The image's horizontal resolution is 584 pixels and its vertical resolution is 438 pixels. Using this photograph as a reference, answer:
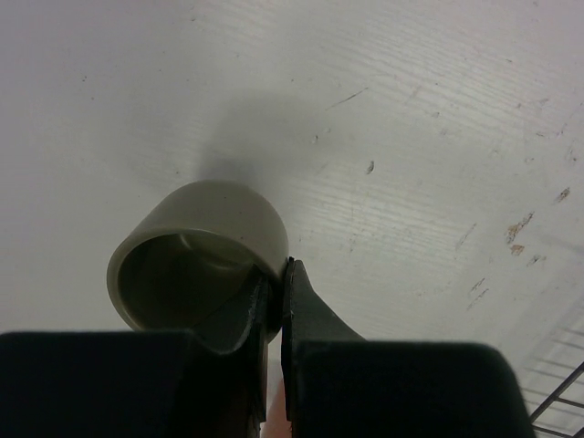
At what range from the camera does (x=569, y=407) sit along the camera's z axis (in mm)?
269

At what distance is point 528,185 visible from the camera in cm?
18.9

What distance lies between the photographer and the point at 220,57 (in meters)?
0.165

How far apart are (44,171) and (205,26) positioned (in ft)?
0.397

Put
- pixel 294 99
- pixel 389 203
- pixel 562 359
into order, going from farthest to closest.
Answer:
1. pixel 562 359
2. pixel 389 203
3. pixel 294 99

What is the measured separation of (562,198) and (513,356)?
12.1 centimetres

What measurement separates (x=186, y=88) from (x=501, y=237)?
18.9 cm

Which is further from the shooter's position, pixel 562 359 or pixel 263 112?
pixel 562 359

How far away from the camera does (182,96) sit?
6.83 inches

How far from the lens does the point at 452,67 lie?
0.163 metres

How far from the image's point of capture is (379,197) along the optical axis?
19.5 centimetres

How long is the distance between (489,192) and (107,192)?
0.211 m

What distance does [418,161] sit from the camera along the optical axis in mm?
185

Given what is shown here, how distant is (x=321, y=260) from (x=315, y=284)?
18mm

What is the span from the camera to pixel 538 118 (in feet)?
0.566

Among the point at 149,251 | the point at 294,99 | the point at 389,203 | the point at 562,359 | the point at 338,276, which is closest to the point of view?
the point at 149,251

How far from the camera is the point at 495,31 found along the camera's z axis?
0.156 m

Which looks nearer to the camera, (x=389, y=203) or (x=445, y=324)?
(x=389, y=203)

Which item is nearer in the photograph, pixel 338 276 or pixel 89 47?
pixel 89 47

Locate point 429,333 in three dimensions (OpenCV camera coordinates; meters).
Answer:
(0.089, 0.076, 0.240)

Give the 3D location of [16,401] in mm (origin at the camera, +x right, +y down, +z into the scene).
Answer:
(-27, 17, 33)

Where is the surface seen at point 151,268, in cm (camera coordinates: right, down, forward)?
(-6.3, 2.0, 15.1)
